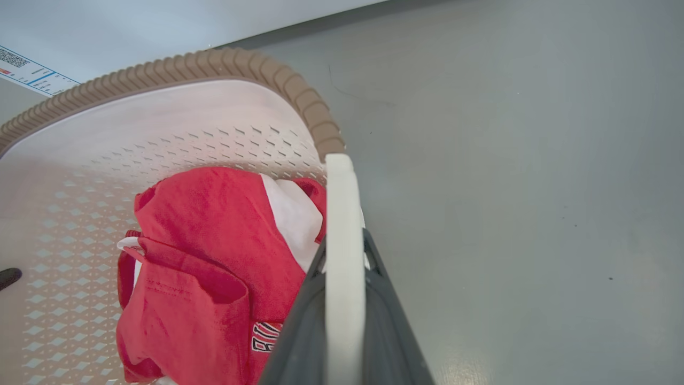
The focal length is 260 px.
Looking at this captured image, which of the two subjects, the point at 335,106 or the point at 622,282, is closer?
the point at 622,282

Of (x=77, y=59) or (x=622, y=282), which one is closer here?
(x=622, y=282)

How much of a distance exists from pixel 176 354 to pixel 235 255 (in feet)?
0.282

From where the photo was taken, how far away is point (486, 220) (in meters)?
0.202

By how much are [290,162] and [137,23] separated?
21.4cm

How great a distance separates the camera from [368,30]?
0.834ft

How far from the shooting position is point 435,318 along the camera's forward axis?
204 millimetres

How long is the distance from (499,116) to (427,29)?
0.352 feet

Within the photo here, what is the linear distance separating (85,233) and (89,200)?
3.2 cm

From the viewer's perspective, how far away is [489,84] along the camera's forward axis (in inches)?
8.44

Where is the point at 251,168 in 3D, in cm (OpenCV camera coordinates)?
(-7.4, -3.7, 21.2)

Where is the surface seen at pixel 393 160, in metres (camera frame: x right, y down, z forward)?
(0.045, -0.047, 0.231)

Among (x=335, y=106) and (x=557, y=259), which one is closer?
(x=557, y=259)

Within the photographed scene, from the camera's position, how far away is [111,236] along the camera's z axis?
0.797 ft

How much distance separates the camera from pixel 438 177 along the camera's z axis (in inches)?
8.56

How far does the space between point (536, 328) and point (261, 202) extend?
220 mm

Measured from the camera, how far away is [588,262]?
17.9 cm

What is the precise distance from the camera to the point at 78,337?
216mm

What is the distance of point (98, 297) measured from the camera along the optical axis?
23.4 cm

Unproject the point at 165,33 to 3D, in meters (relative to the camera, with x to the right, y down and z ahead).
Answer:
(-0.176, -0.179, 0.251)

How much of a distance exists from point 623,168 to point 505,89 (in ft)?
0.338
